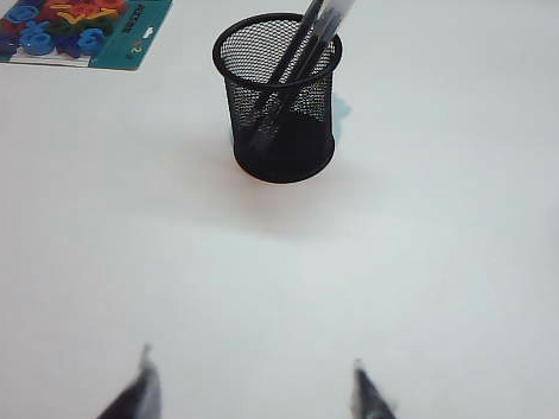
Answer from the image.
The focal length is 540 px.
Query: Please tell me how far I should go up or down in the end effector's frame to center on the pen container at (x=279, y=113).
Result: down: 3.2 inches
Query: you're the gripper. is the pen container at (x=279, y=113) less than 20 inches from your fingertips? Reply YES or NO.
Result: YES
